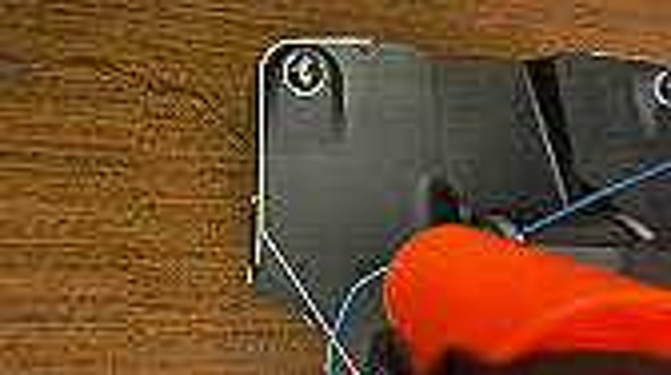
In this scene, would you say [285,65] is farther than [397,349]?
Yes

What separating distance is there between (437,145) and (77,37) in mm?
662

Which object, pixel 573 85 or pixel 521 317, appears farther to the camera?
pixel 573 85

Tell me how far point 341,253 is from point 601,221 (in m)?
0.289

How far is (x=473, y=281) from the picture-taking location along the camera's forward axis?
139 mm

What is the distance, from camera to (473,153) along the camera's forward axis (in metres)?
0.512

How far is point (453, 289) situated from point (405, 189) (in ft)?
0.991

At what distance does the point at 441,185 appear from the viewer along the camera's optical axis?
0.446m

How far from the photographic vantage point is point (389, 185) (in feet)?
1.437

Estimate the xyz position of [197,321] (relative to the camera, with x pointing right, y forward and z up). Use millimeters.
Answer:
(-246, 647, -239)

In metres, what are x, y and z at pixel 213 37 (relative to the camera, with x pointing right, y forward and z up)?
(-0.208, 0.621, 0.257)

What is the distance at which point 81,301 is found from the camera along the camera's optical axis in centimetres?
62.9

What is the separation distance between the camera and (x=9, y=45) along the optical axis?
62.4cm

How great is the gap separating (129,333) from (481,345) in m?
0.697

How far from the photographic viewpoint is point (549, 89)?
0.530 meters

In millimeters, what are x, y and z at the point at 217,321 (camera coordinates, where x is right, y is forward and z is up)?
(-214, 658, -243)

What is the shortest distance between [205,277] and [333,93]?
0.404m

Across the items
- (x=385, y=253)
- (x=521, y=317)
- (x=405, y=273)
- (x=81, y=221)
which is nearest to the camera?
(x=521, y=317)

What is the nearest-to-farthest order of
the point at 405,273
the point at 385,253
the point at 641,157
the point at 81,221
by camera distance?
the point at 405,273
the point at 385,253
the point at 641,157
the point at 81,221

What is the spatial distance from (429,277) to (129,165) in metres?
0.630

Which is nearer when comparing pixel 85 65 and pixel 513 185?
pixel 513 185

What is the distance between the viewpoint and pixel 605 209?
48.2 centimetres

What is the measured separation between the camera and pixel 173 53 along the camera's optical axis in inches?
24.82
